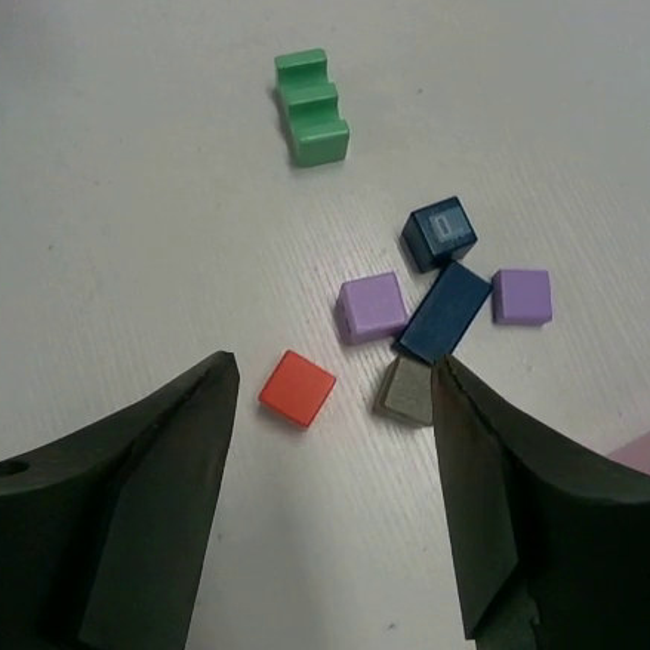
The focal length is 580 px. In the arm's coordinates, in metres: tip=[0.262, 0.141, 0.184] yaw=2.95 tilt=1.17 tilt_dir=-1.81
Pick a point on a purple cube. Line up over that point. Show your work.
Purple cube: at (520, 290)
Where the gripper would land: (310, 416)
Gap right in the image: about 0.118 m
Gap up in the image: about 0.074 m
Image right, in the arm's axes = (cos(yaw), sin(yaw)) = (cos(2.95), sin(2.95)) = (-0.982, 0.190)
Image up, in the arm's axes = (-sin(yaw), cos(yaw)) = (-0.190, -0.982)
Move = gap right * image right + gap up * image up = 0.118 * (-0.982, 0.190) + 0.074 * (-0.190, -0.982) = (-0.130, -0.050) m
Goal = tip + move = (0.262, 0.141) + (-0.130, -0.050) = (0.132, 0.091) m
Length of the move = sqrt((-0.130)^2 + (-0.050)^2) = 0.139 m
Already lined up (within 0.02 m)? 0.139 >= 0.02, so no
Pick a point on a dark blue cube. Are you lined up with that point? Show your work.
Dark blue cube: at (456, 295)
Where the gripper would land: (310, 416)
Gap right in the image: about 0.081 m
Gap up in the image: about 0.070 m
Image right, in the arm's axes = (cos(yaw), sin(yaw)) = (cos(2.95), sin(2.95)) = (-0.982, 0.190)
Image up, in the arm's axes = (-sin(yaw), cos(yaw)) = (-0.190, -0.982)
Move = gap right * image right + gap up * image up = 0.081 * (-0.982, 0.190) + 0.070 * (-0.190, -0.982) = (-0.093, -0.053) m
Goal = tip + move = (0.262, 0.141) + (-0.093, -0.053) = (0.169, 0.088) m
Length of the move = sqrt((-0.093)^2 + (-0.053)^2) = 0.107 m
Lined up (within 0.02 m)? 0.107 >= 0.02, so no
